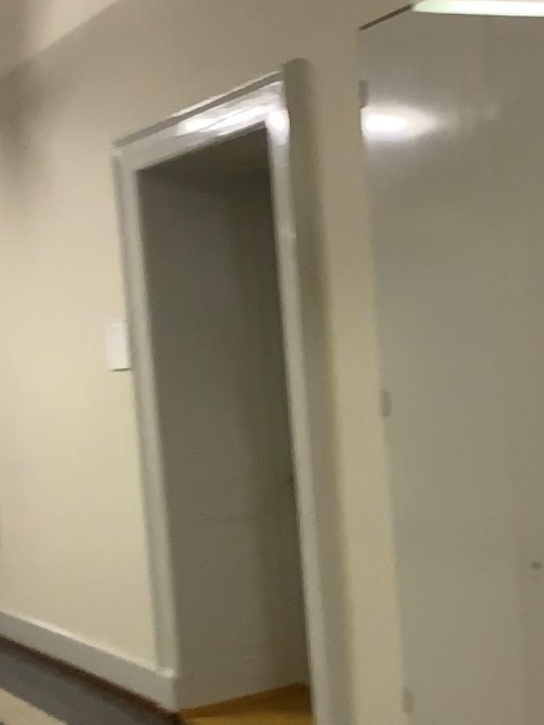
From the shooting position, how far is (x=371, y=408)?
4095 millimetres

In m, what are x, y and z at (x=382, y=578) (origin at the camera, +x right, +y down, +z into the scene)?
(0.36, 0.71, 4.08)

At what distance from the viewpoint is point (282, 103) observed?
4369 millimetres

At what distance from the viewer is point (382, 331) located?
4.02 meters

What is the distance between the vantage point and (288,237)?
4371 millimetres

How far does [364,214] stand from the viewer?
4033 millimetres

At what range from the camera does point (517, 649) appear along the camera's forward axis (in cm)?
352

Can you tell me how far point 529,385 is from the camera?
3.39 metres

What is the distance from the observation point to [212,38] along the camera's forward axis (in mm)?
4803

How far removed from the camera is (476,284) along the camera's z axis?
11.6ft
